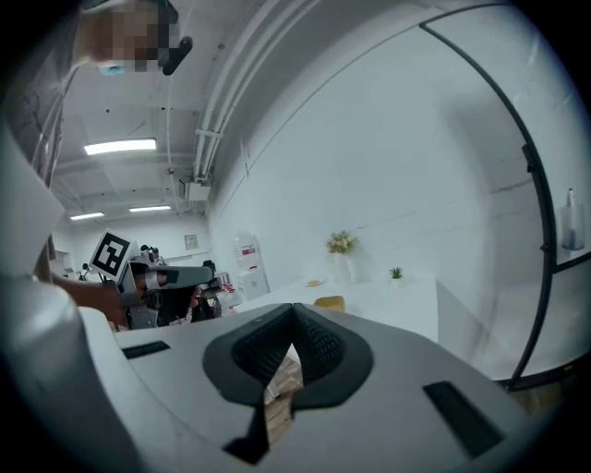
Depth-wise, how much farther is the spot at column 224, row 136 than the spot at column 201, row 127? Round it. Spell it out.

three feet

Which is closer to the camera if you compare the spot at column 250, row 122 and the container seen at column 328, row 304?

the container seen at column 328, row 304

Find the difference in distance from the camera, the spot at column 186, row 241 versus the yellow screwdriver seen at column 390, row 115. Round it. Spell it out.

no yellow screwdriver in view

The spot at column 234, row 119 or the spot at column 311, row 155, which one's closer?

the spot at column 311, row 155

